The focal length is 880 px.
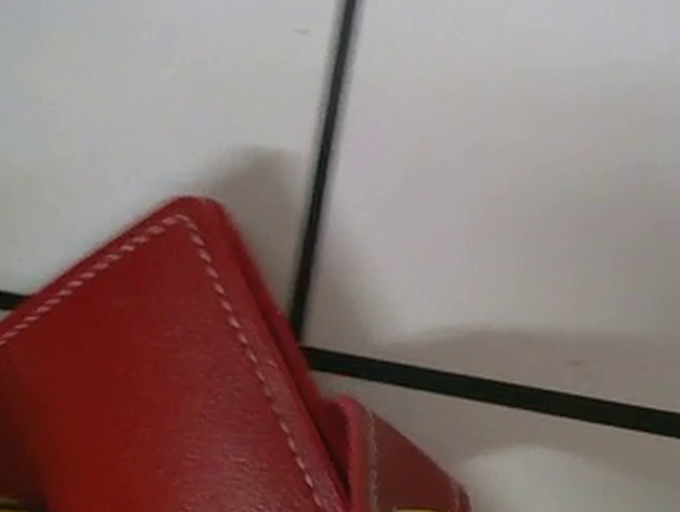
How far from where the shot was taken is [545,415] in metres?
0.142

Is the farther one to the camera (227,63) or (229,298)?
(227,63)

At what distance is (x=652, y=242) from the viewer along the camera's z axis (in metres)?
0.139

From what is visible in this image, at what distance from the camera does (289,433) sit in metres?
0.132

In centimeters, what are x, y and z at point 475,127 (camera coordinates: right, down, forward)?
(2.3, -2.2, 15.0)

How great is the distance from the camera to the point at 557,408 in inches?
5.56

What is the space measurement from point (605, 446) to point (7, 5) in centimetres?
14.6

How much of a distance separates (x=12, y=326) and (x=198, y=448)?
4.3cm

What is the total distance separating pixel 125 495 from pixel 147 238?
4.2 cm

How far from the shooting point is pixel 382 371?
0.151m

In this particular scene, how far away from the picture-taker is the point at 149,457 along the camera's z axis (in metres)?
0.143

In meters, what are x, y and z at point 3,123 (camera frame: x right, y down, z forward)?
(-0.069, -0.027, 0.181)

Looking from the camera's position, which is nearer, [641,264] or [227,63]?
[641,264]

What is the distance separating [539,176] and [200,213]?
0.185 feet

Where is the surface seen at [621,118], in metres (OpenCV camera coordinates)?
(0.046, -0.023, 0.143)

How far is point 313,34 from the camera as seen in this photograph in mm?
162

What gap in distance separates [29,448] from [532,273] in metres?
0.092

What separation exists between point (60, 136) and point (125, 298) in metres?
0.048

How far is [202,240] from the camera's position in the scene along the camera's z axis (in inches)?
5.53

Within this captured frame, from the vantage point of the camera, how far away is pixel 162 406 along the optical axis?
0.142 meters
